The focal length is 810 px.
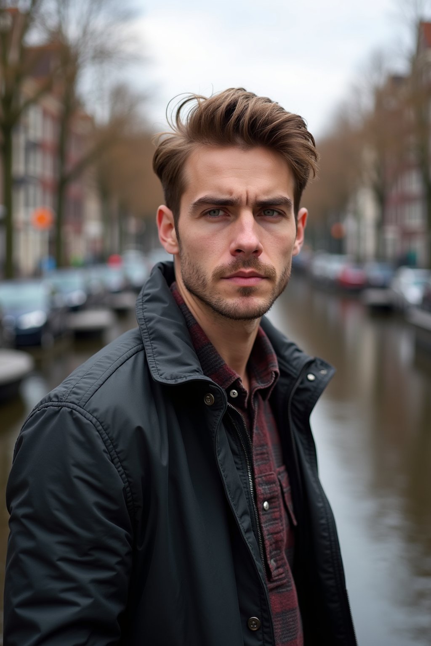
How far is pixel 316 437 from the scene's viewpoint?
29.2 ft

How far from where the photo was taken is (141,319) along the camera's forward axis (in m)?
2.01

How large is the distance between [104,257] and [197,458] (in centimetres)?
5258

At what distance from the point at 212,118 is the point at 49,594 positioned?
1164 mm

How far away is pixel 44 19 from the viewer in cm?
2220

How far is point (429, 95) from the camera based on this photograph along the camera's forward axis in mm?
30562

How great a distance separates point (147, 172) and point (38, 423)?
52.1m

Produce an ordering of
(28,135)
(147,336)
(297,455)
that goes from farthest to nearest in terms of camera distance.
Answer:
1. (28,135)
2. (297,455)
3. (147,336)

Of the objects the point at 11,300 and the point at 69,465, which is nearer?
the point at 69,465

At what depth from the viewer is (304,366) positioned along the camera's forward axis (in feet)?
7.97

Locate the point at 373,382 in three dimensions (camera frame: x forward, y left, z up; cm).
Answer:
(1292, -251, -94)

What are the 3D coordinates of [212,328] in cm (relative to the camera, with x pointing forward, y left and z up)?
(216, 1, -1)

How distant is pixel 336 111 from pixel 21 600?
5308 cm

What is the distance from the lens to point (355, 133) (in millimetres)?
40719

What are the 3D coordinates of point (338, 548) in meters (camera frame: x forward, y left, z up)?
(2.32, -0.35, -0.64)

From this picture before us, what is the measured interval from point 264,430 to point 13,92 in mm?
22122

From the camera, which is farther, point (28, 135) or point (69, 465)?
point (28, 135)

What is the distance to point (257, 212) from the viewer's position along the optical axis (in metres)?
2.09

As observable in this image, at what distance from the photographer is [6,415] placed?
979cm

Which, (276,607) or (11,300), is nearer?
(276,607)

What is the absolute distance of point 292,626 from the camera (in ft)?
6.73

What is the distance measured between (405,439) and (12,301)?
1001cm

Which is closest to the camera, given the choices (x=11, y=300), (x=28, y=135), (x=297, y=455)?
(x=297, y=455)
